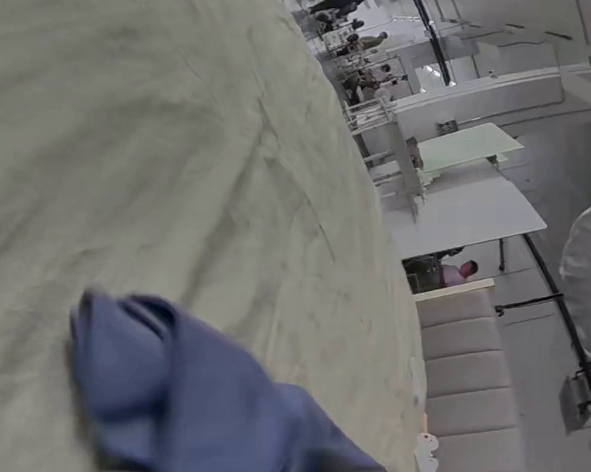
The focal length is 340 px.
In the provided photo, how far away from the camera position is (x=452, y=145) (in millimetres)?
4228

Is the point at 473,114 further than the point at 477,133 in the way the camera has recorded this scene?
Yes

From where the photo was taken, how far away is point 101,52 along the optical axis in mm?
178

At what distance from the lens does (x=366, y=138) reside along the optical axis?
5.706m

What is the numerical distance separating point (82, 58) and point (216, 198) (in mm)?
137

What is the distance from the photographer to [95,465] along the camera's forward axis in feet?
0.334

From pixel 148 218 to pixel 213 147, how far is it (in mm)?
111

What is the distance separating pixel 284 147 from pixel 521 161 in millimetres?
8006

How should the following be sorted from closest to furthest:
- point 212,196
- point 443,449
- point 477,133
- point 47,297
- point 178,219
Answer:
point 47,297 → point 178,219 → point 212,196 → point 443,449 → point 477,133

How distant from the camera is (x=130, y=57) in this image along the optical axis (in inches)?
7.98

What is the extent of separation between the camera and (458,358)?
1156 mm

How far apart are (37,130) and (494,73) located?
7.850 meters

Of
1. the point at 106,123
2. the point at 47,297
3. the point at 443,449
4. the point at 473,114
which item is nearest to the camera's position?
the point at 47,297

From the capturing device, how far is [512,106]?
5.281m

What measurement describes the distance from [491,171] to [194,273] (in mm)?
4489

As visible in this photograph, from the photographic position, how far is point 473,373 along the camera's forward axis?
1080 mm

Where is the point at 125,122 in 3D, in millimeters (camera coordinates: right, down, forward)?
(-98, -72, 184)

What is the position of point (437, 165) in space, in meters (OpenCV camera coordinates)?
(1.714, -0.898, 3.958)

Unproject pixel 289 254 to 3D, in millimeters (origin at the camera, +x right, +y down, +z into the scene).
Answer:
(-6, 18, 348)

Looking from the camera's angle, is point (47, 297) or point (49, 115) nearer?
point (47, 297)

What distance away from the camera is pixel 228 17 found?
1.364 ft

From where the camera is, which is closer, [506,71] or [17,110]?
[17,110]

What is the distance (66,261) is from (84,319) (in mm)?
28
